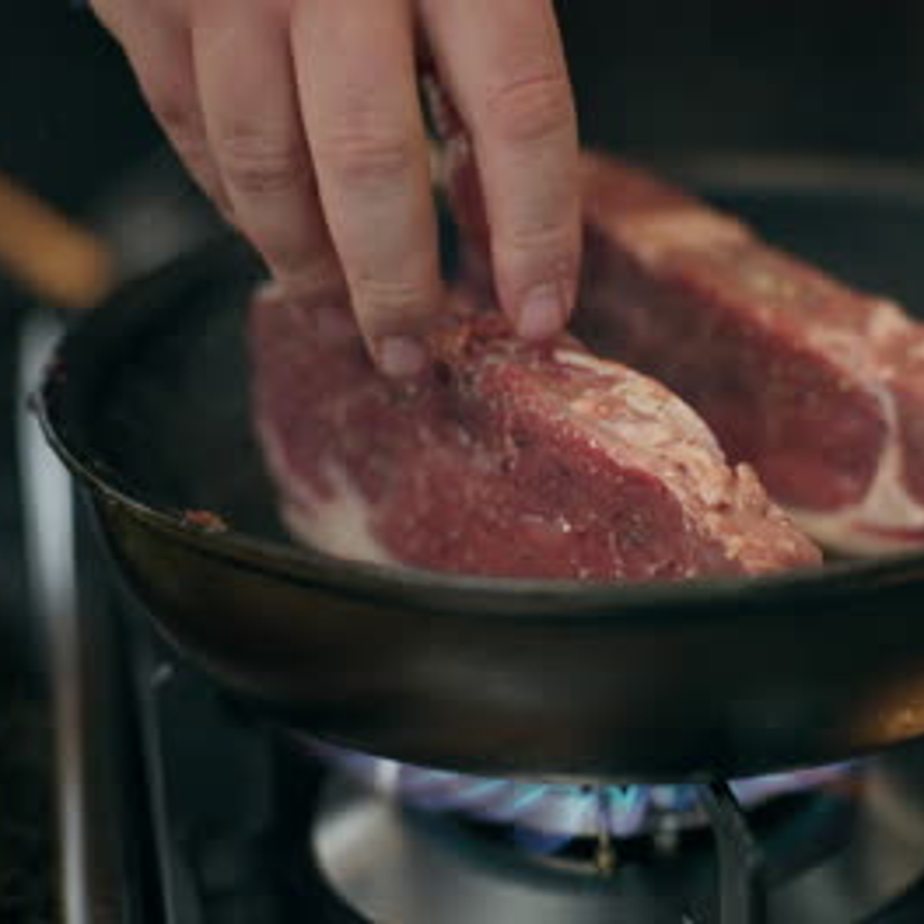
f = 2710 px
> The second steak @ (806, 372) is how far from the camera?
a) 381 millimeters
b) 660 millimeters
b) 660 millimeters
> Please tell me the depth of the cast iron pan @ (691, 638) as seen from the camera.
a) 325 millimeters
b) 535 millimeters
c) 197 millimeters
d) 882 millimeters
b) 535 millimeters
